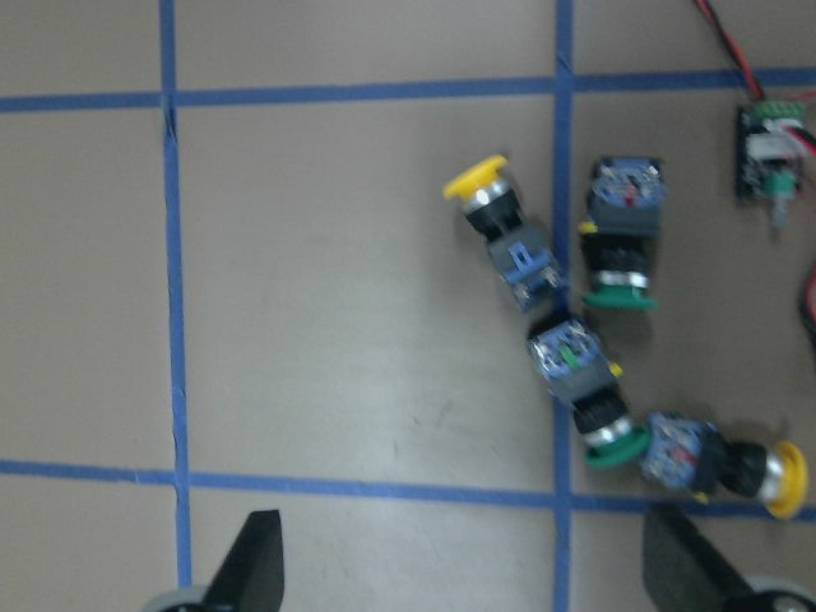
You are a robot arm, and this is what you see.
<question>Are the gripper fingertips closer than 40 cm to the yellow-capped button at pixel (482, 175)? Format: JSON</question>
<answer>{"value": true}</answer>
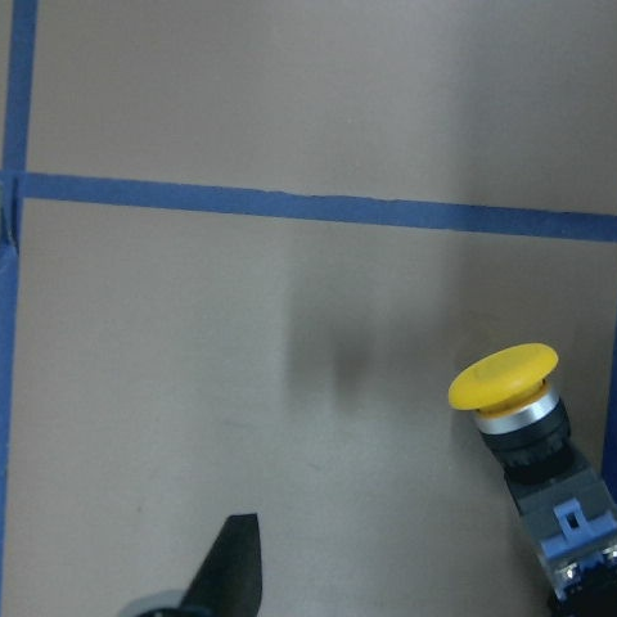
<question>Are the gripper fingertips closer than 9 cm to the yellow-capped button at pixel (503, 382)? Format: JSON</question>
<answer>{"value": true}</answer>
